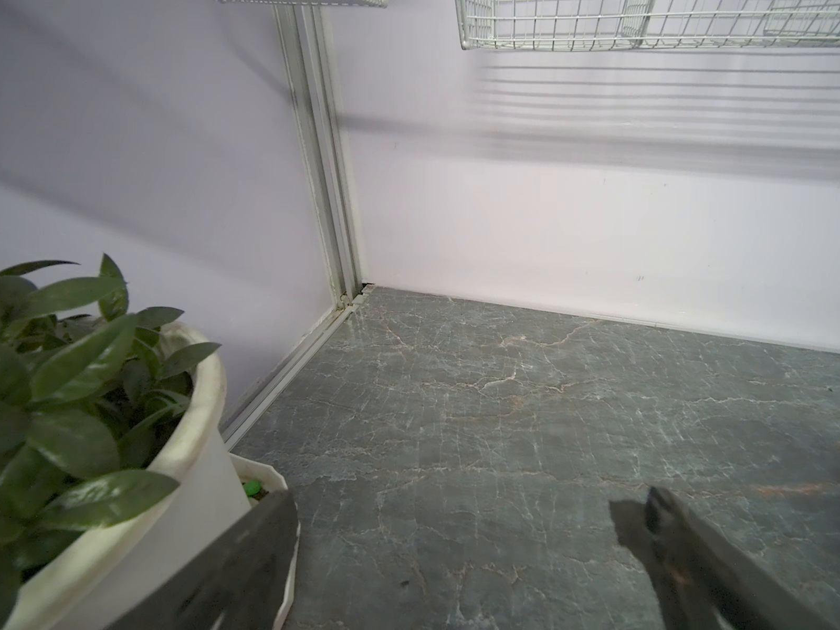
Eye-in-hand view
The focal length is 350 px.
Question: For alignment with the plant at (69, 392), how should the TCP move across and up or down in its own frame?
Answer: You'd move 4.2 in left and 1.0 in up.

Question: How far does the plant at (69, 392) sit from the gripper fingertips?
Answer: Around 4.3 in to the plant at (69, 392).

